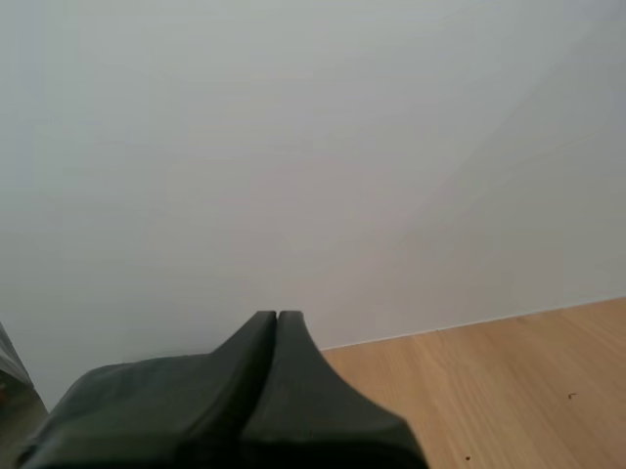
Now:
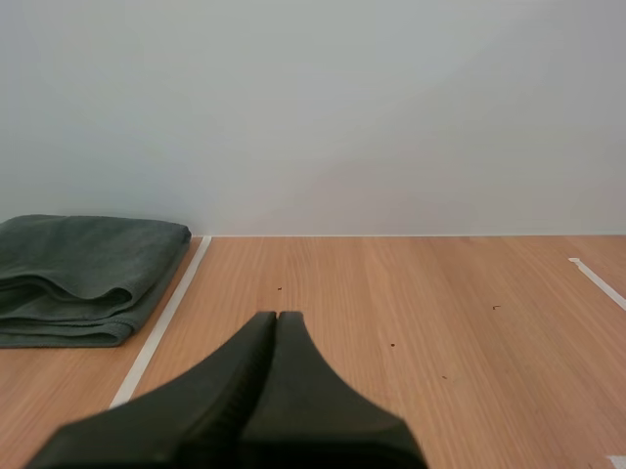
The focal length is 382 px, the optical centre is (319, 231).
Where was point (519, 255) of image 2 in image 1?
[583, 329]
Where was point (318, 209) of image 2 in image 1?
[363, 315]
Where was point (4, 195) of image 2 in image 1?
[79, 350]
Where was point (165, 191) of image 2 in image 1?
[218, 322]
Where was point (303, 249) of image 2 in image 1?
[356, 358]
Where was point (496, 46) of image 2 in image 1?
[496, 138]
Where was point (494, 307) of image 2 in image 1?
[570, 395]
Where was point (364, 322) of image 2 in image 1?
[432, 434]
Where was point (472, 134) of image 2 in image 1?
[497, 217]
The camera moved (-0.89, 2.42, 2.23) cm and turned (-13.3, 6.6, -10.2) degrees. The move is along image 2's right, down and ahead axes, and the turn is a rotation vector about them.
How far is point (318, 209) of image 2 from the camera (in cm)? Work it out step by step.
In image 1: (363, 315)
Lens distortion: small
Without the rotation = (363, 315) rotated by (13.3, -6.6, 10.2) degrees = (311, 228)
Disparity in y = 228 − 209 = 19 px
Pixels from centre = 228 − 231 = -3 px
Depth = (focal length × move down − pixels from centre × move ahead) / disparity = (382 × 2.42 − (-3) × 2.23) / 19 = (924.44 − (-6.69)) / 19 = 931.13 / 19 = 49.0 cm
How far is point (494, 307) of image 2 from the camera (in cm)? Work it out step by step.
In image 1: (570, 395)
Lens distortion: small
Without the rotation = (570, 395) rotated by (13.3, -6.6, 10.2) degrees = (475, 324)
Disparity in x = 475 − 494 = -19 px
Pixels from centre = 475 − 319 = 156 px
Depth = (focal length × move right − pixels from centre × move ahead) / disparity = (382 × (-0.89) − 156 × 2.23) / (-19) = (-339.98 − 347.88) / (-19) = -687.86 / (-19) = 36.2 cm
